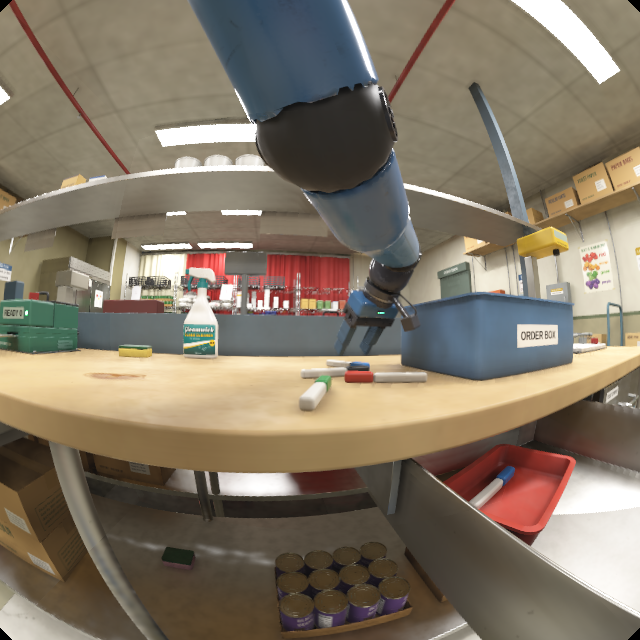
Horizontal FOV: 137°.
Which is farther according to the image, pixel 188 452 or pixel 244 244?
pixel 244 244

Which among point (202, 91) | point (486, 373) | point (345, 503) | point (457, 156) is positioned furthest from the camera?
point (457, 156)

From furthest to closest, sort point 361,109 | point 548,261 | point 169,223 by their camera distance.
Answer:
point 169,223, point 548,261, point 361,109

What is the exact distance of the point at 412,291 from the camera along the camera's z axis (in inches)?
252.79

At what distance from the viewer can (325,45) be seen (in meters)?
0.086

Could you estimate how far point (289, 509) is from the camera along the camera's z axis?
46.64 inches

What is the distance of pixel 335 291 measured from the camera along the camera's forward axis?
6.095m

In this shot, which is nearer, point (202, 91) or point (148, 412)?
point (148, 412)

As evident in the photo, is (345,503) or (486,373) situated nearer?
(486,373)

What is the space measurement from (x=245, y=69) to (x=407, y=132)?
2744 millimetres

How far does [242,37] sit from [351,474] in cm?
144.8

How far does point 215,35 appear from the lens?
3.21 inches

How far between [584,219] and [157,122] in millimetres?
4745

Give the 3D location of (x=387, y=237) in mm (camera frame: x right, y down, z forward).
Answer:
(60, -73, 226)

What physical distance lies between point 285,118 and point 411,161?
3141 millimetres

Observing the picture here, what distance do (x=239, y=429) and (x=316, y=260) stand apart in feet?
19.802

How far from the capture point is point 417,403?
0.876ft

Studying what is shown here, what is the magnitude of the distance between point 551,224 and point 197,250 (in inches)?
262.29

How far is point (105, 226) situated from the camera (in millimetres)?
3696

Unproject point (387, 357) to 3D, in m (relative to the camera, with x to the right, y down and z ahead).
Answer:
(0.224, 0.124, 0.862)

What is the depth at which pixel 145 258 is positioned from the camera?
17.292 feet

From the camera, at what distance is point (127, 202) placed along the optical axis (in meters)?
0.860

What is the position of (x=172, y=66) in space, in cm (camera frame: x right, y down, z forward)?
(-110.1, -189.2, 112.4)
